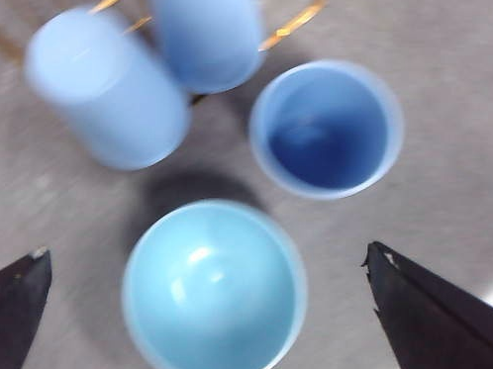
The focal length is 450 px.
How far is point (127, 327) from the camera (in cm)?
35.9
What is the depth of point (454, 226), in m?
0.349
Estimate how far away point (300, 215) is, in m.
0.363
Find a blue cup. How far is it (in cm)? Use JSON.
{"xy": [215, 288], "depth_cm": 34.7}
